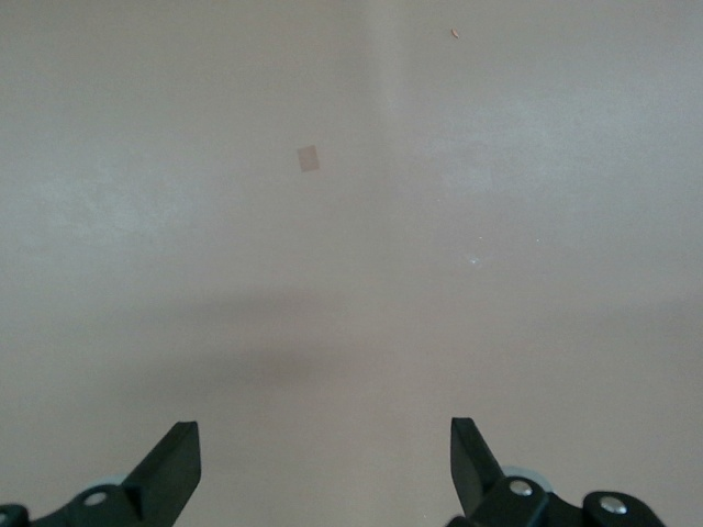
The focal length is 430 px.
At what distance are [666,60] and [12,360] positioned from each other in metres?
0.93

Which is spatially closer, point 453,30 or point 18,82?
point 453,30

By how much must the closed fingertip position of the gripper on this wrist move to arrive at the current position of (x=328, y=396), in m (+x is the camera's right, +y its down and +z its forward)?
(-0.025, 0.112, 0.411)

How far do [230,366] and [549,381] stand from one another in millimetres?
426

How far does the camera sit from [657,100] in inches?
19.86

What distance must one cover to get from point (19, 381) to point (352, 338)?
0.47m

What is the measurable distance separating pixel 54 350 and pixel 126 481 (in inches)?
23.34

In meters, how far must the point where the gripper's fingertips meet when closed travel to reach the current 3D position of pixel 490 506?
0.08

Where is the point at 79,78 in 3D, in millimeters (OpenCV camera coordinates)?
(-348, -240, 533)

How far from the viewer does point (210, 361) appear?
57.7 centimetres

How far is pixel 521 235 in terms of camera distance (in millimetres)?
534

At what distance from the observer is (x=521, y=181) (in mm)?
525

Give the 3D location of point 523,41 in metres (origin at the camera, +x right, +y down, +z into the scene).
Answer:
(0.201, -0.271, 0.503)

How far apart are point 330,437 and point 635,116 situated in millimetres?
563

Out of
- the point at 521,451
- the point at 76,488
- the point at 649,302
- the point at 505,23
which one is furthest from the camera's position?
the point at 76,488

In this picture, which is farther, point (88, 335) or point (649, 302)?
point (88, 335)

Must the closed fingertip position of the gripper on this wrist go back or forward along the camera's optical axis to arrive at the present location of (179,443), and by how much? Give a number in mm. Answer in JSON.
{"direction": "back", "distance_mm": 31}

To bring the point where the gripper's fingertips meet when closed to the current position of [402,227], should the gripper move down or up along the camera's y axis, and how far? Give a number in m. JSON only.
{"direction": "up", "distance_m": 0.113}

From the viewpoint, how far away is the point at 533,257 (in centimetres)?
53.6

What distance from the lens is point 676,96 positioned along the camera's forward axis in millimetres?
503

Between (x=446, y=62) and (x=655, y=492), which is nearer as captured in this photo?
(x=446, y=62)

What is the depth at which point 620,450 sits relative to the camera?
1.853 feet

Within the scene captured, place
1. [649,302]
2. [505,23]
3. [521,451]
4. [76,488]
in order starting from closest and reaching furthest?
[505,23] < [649,302] < [521,451] < [76,488]

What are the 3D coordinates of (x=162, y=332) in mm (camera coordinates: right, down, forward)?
(-261, 87, 575)

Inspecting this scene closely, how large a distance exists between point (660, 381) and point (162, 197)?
2.269ft

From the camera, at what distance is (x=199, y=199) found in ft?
1.80

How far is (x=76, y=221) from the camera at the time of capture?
559 mm
